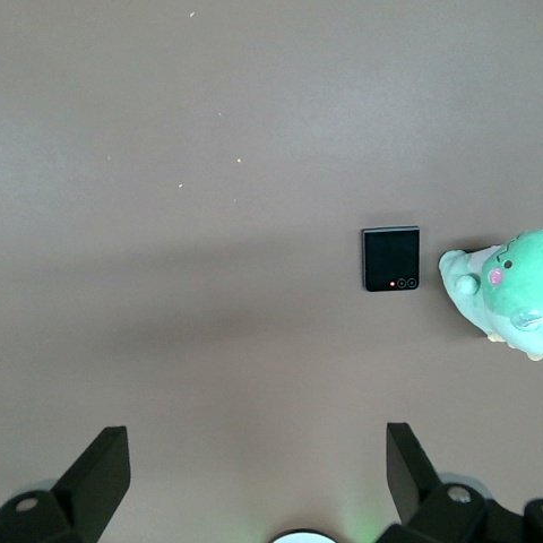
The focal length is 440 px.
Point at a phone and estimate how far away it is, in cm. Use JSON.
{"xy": [390, 249], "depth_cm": 56.7}
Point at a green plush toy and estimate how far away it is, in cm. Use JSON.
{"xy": [526, 289], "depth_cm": 41.9}
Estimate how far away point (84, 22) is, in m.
0.524
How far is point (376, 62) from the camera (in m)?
0.522
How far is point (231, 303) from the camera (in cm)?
60.2
